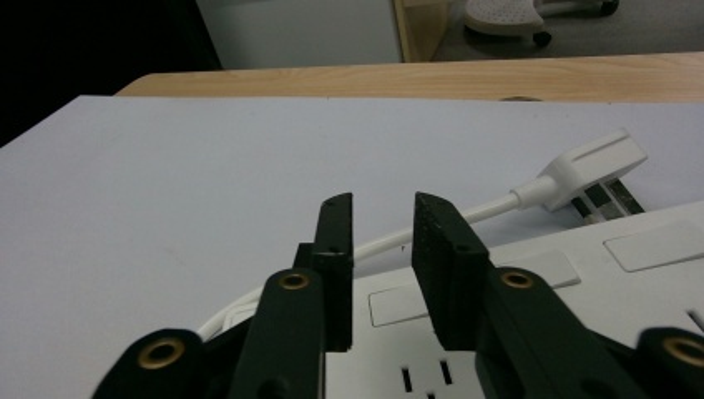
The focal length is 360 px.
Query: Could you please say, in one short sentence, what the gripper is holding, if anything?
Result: The gripper is not holding anything.
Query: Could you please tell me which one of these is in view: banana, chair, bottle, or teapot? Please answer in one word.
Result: Chair
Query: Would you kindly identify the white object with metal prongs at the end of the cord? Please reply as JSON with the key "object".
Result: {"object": "plug"}
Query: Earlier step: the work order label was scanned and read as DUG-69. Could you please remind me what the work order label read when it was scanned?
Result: It read DUG-69.
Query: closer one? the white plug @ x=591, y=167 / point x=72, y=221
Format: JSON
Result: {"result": "white plug @ x=591, y=167"}
